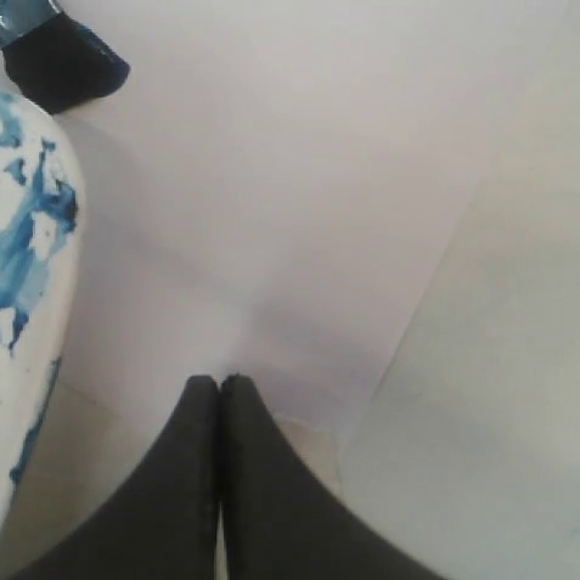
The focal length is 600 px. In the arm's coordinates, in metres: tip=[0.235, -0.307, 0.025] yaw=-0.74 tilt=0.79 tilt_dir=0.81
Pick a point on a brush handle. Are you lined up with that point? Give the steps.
Brush handle: at (10, 17)
Spot straight below the gripper: (219, 428)
Offset right in the image: about -0.058 m
Offset up in the image: about 0.111 m
Image right, in the arm's axes = (cos(yaw), sin(yaw)) = (cos(-0.74), sin(-0.74)) = (0.738, -0.674)
Image up, in the arm's axes = (-sin(yaw), cos(yaw)) = (0.674, 0.738)
Move = offset right * image right + offset up * image up = -0.058 * (0.738, -0.674) + 0.111 * (0.674, 0.738) = (0.032, 0.121) m
Target = tip + move = (0.235, -0.307) + (0.032, 0.121) = (0.267, -0.186) m
Length of the move = sqrt(0.032^2 + 0.121^2) = 0.125 m
Lined up (within 0.02 m)? 0.125 >= 0.02, so no
